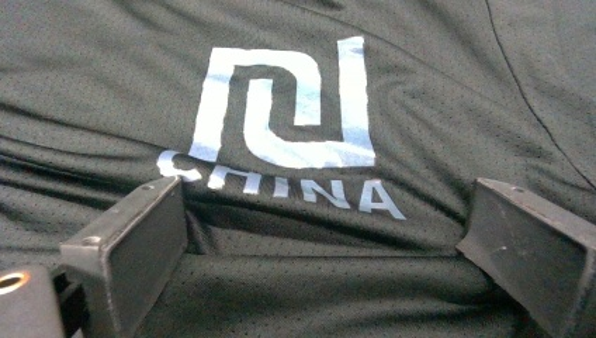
What distance separates the point at (554, 172) from the camera? It's roughly 9.9 cm from the lens.
What's the z-distance of the point at (107, 114) from the camera? Around 10.8 cm.
20 cm: is the point at (589, 127) farther than that from the camera? No
Do you think the point at (141, 24) or the point at (293, 134) is closer to the camera? The point at (293, 134) is nearer.
